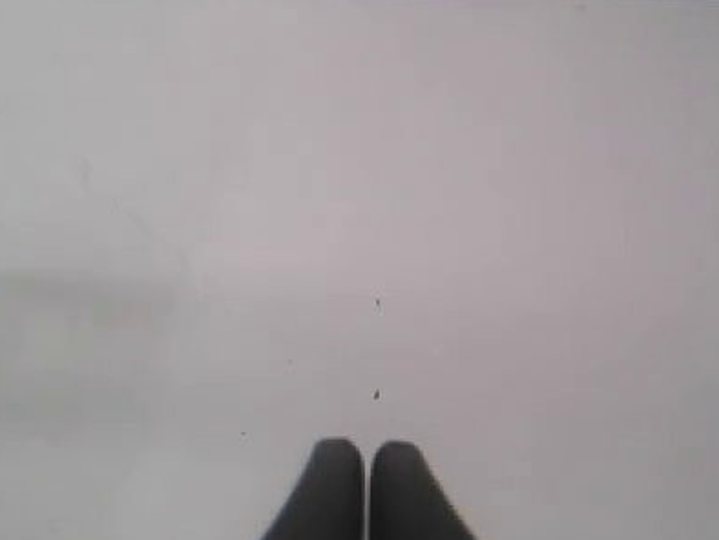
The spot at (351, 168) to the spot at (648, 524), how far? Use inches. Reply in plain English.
My estimate is 9.3 in.
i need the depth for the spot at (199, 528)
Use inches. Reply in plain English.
Looks like 10.4 in.
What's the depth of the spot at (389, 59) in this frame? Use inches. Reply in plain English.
Roughly 21.8 in.
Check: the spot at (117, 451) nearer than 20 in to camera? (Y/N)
Y
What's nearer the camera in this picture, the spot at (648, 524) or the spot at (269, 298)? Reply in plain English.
That's the spot at (648, 524).
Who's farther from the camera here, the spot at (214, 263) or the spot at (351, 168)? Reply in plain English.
I'd go with the spot at (351, 168).
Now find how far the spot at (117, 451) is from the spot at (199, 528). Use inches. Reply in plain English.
Around 1.8 in, point to point.
